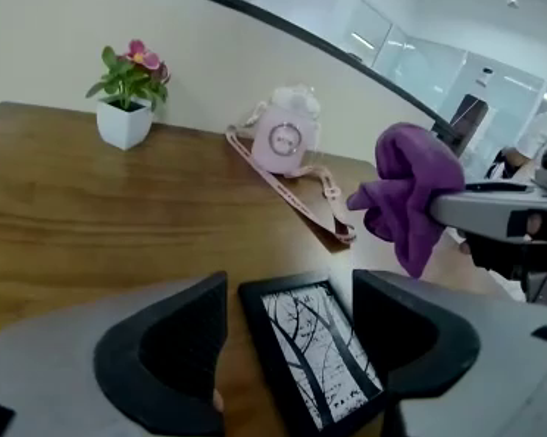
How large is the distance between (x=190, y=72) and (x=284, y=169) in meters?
0.263

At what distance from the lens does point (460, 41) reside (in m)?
2.022

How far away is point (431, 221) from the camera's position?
0.507 ft

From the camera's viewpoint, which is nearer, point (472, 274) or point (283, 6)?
point (472, 274)

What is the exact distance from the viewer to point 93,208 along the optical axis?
21.5 centimetres

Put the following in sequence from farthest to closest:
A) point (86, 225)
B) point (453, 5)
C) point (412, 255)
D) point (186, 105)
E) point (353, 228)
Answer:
1. point (453, 5)
2. point (186, 105)
3. point (353, 228)
4. point (86, 225)
5. point (412, 255)

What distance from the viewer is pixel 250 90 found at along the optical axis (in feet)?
1.365

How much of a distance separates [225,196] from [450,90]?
3977 millimetres

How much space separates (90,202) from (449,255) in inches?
25.82

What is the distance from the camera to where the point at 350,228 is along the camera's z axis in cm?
35.0

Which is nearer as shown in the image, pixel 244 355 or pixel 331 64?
pixel 244 355

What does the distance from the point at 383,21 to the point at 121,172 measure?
463.5 centimetres

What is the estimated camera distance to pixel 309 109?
1.092 ft

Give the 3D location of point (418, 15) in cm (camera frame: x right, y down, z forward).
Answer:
(262.8, -352.8, 242.9)

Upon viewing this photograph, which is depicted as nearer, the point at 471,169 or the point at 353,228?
the point at 353,228

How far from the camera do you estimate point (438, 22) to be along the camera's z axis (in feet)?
7.146

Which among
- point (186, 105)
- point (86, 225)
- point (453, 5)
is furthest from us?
point (453, 5)

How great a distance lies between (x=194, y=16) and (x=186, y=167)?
27.2 cm

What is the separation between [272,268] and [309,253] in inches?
2.43

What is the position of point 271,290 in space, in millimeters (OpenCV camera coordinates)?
(-2, 71, 221)

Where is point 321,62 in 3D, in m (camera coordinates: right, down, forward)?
(0.108, -0.355, 0.419)

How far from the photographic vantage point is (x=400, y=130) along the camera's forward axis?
0.499ft

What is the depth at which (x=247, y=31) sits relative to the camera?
1.070ft
